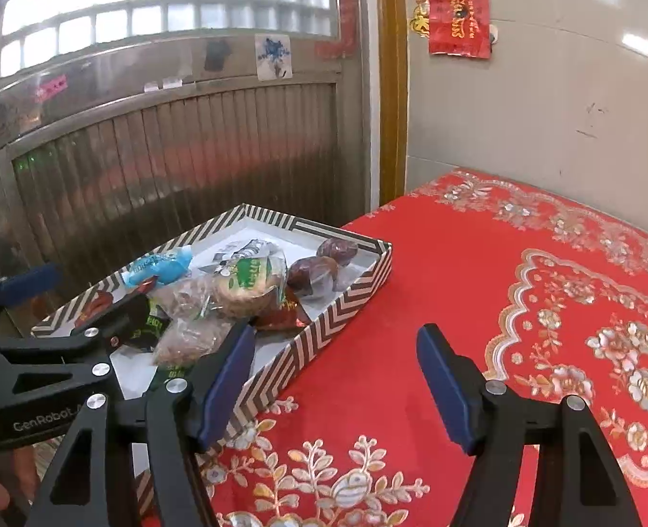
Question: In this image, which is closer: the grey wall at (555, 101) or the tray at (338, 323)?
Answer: The closer one is the tray.

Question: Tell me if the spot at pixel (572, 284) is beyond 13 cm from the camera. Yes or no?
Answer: Yes.

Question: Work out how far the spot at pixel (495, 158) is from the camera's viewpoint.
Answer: Estimated at 58.8 cm.

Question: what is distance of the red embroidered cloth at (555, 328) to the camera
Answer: Estimated at 21.2 cm.

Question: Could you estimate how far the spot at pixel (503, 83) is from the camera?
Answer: 48.5 cm.

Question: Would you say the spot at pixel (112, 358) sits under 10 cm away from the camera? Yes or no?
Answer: No.

